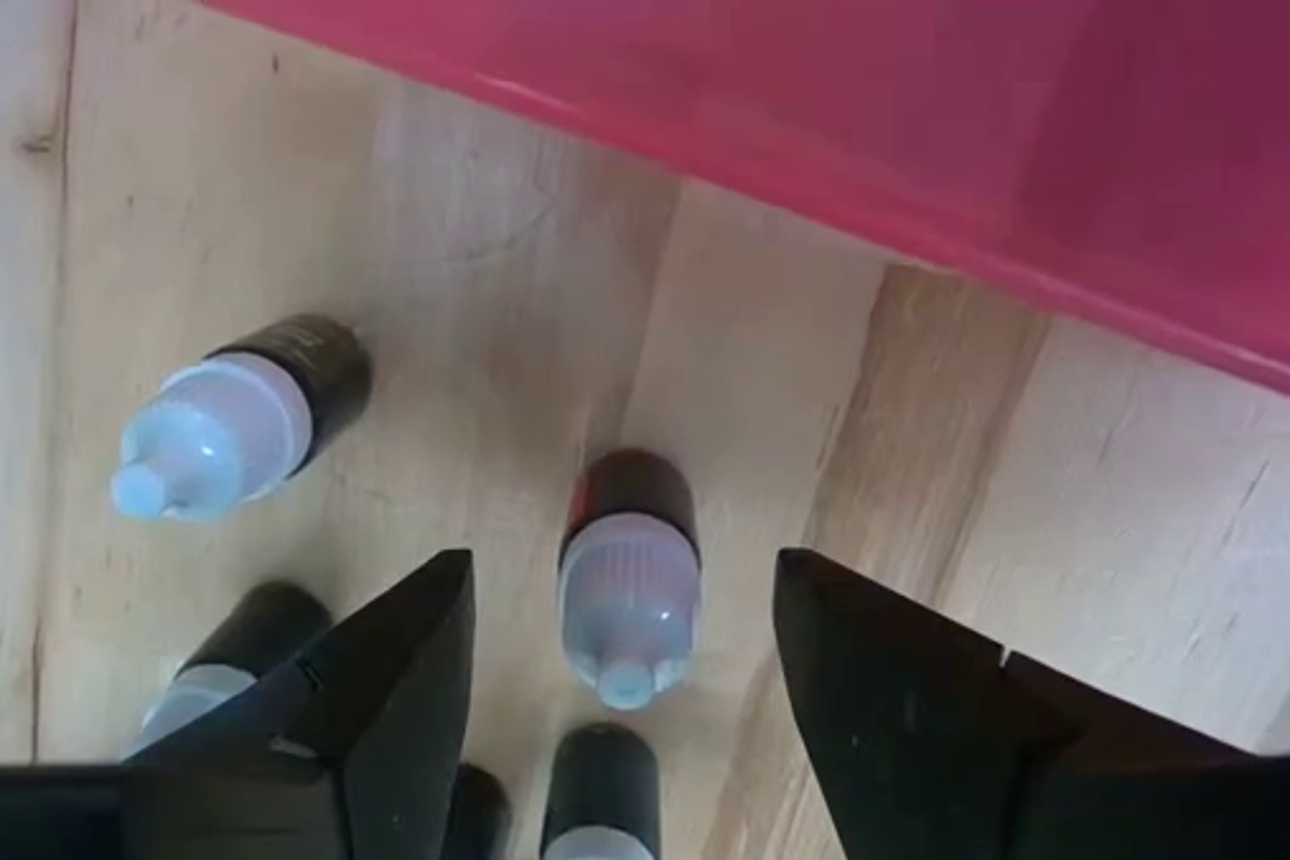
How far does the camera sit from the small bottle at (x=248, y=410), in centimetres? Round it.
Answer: 9 centimetres.
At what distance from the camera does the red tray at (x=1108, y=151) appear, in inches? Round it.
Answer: 4 inches.
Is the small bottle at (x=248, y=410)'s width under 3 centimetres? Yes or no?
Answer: Yes.
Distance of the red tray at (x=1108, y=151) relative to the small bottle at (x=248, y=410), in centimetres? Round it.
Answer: 11 centimetres.
